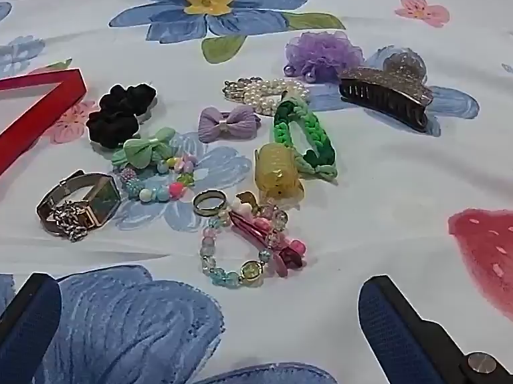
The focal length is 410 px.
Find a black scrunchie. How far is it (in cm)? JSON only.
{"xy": [114, 124], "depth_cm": 34.8}
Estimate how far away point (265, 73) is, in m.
0.42
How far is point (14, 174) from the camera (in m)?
0.35
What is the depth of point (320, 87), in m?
0.38
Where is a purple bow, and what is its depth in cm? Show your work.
Position in the image: (240, 124)
Endpoints: (199, 125), (259, 121)
Span in pixels = sqrt((259 - 199)**2 + (125 - 121)**2) = 60 px
True span ~ 5.1 cm
Depth = focal length * true span / span in pixels = 410 * 5.1 / 60 = 34.9 cm
